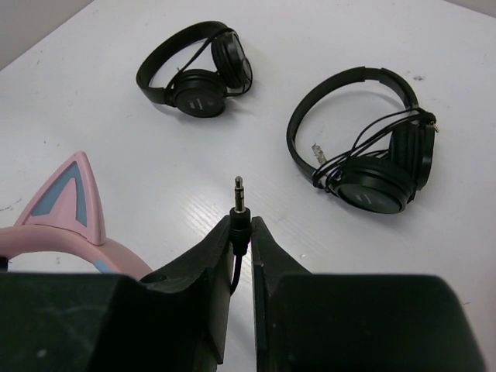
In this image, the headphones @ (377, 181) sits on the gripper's right.
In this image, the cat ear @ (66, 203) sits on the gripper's left.
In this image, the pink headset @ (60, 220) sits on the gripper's left.
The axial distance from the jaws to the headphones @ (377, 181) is 0.095 meters.
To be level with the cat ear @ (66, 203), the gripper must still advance 0.008 meters.
